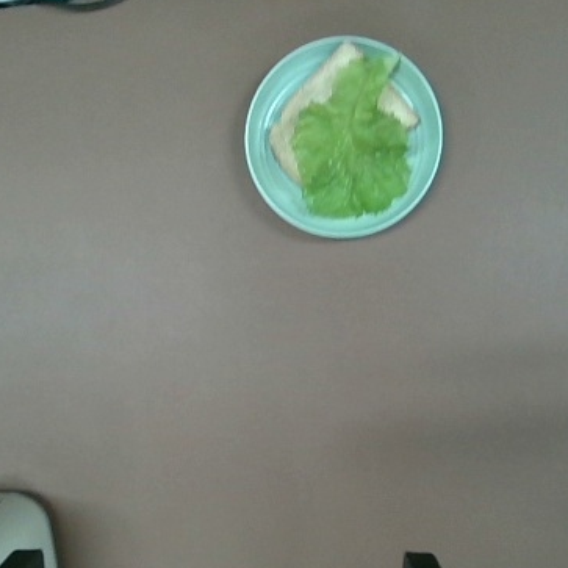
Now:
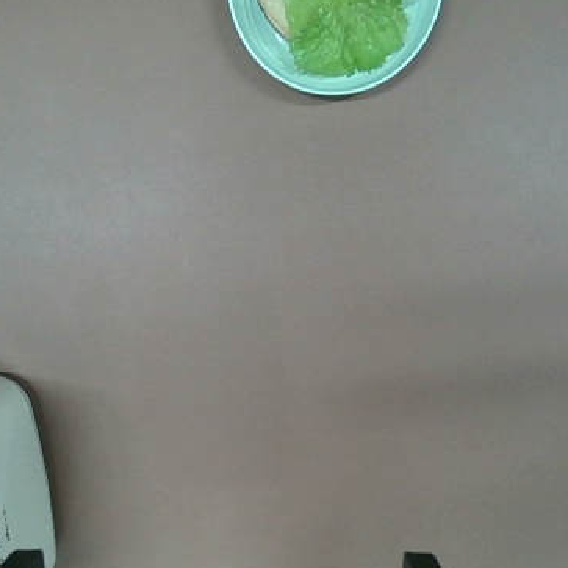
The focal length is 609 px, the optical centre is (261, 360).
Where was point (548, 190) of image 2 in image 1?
[549, 320]
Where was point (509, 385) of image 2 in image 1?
[520, 508]
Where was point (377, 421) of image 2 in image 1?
[390, 543]
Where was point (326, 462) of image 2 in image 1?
out of view
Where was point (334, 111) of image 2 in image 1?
[343, 249]
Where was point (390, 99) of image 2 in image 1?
[396, 238]
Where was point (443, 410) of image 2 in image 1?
[455, 533]
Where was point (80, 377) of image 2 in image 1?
[98, 497]
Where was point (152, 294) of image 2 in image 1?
[170, 418]
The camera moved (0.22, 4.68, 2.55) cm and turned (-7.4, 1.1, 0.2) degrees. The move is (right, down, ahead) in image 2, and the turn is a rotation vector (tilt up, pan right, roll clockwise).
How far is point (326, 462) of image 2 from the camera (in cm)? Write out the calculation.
Match in image 1: out of view, so can't triangulate
Depth ~ 67.1 cm
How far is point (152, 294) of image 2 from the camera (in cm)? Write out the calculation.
Match in image 1: (170, 418)
Lens distortion: small
Without the rotation = (170, 418) rotated by (7.4, -1.1, -0.2) degrees = (158, 340)
Disparity in y = 340 - 294 = 46 px
Pixels from centre = 340 - 360 = -20 px
Depth = (focal length * move down - pixels from centre * move ahead) / disparity = (609 * 4.68 - (-20) * 2.55) / 46 = (2850.12 - (-51)) / 46 = 2901.12 / 46 = 63.1 cm
